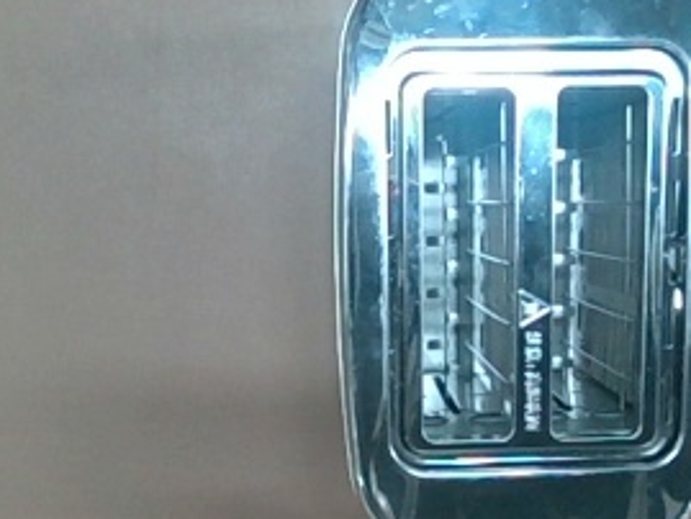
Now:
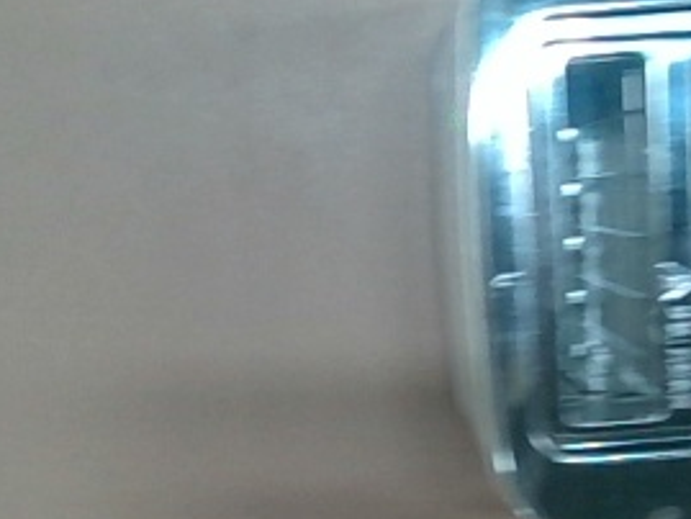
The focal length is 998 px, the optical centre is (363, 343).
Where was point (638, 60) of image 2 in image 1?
[507, 95]
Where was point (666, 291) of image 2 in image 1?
[525, 317]
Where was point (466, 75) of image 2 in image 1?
[345, 99]
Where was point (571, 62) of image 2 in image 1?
[432, 94]
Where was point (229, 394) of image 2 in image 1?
[124, 396]
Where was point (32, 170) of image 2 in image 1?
out of view
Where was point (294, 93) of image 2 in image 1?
[200, 105]
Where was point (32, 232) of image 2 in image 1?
out of view
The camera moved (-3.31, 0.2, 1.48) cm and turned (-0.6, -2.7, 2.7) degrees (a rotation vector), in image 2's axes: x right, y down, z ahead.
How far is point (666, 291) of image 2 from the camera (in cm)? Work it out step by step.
Same point in image 1: (525, 317)
Lens distortion: small
With the camera's turn undone = (525, 317) rotated by (0.6, 2.7, -2.7) degrees = (572, 297)
Parallax in x = 572 − 666 = -94 px
Pixels from centre = 572 − 363 = 209 px
Depth = (focal length × move right − pixels from centre × move ahead) ÷ parallax = (998 × (-3.31) − 209 × 1.48) ÷ (-94) = (-3303.38 − 309.32) ÷ (-94) = -3612.7 ÷ (-94) = 38.4 cm
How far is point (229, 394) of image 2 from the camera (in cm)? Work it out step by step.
Same point in image 1: (124, 396)
Lens distortion: small
With the camera's turn undone = (124, 396) rotated by (0.6, 2.7, -2.7) degrees = (176, 395)
Parallax in x = 176 − 229 = -53 px
Pixels from centre = 176 − 363 = -187 px
Depth = (focal length × move right − pixels from centre × move ahead) ÷ parallax = (998 × (-3.31) − (-187) × 1.48) ÷ (-53) = (-3303.38 − (-276.76)) ÷ (-53) = -3026.62 ÷ (-53) = 57.1 cm
